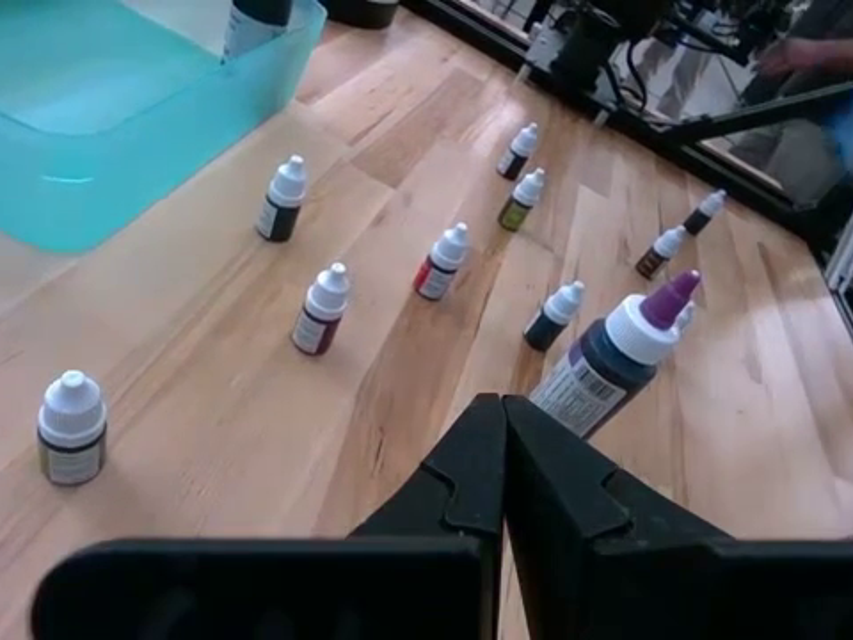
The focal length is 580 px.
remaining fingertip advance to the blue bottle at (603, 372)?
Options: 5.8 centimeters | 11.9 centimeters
11.9 centimeters
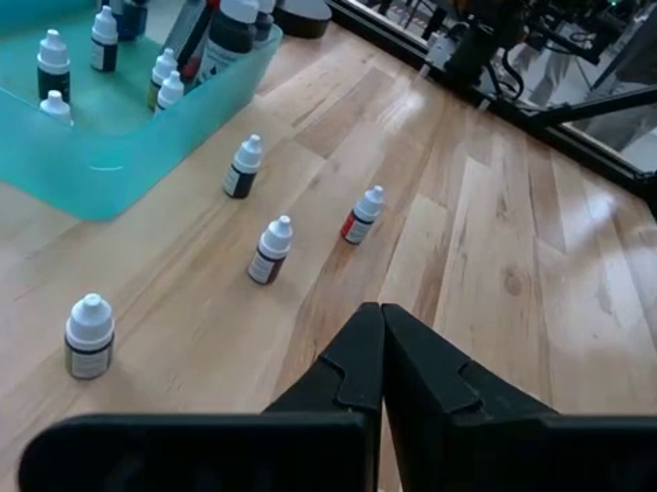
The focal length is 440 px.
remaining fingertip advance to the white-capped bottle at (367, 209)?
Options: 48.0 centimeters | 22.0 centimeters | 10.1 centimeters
22.0 centimeters
